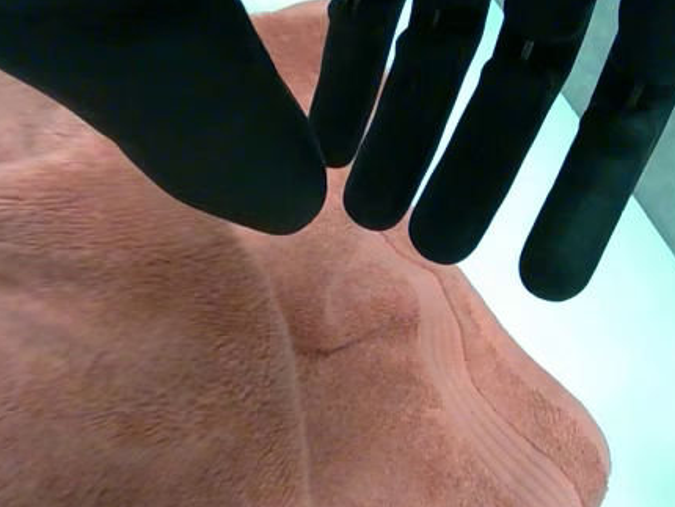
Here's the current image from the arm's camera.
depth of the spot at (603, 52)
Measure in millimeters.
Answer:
710 mm.
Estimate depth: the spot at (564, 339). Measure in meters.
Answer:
0.424 m.
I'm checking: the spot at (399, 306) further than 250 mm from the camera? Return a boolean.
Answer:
True
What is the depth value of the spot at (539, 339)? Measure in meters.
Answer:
0.406 m.
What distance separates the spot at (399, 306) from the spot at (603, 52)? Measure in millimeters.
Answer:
554 mm.
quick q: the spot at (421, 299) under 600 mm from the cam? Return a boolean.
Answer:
True
